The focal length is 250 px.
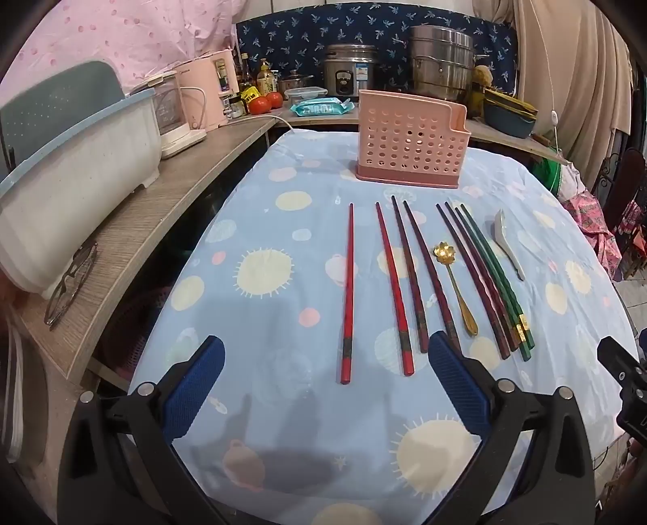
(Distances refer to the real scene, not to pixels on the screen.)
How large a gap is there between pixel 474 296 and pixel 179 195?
16.14 inches

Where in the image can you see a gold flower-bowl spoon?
(454, 286)

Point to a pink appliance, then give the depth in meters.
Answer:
[210,89], 0.530 meters

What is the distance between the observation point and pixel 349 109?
68.2cm

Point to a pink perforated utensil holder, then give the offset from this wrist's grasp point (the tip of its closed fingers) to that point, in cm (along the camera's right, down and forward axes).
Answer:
(411, 147), offset (13.4, -21.2, 20.8)

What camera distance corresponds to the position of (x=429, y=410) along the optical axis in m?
0.156

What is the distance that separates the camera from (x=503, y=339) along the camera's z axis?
7.25 inches

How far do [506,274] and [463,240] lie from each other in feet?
0.239

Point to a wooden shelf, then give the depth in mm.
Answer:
(161, 210), 292 mm

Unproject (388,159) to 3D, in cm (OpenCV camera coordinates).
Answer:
(10.2, -16.2, 36.0)

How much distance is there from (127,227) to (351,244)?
31.7 cm

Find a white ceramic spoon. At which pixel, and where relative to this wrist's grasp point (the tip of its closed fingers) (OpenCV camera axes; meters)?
(504, 245), offset (0.242, -0.057, 0.138)

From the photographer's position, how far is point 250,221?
0.326 meters

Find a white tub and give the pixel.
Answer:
(72, 194)

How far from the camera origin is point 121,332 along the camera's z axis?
1.266 feet

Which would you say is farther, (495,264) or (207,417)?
(495,264)

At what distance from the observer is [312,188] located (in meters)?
0.374

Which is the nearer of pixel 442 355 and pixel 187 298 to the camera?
pixel 442 355

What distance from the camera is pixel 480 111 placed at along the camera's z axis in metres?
0.777

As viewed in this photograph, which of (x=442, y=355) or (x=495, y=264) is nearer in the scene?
(x=442, y=355)

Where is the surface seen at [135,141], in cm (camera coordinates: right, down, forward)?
(-31.4, -20.1, 28.8)

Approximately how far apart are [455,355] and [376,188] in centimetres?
32.3

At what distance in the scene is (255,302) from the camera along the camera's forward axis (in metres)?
0.236
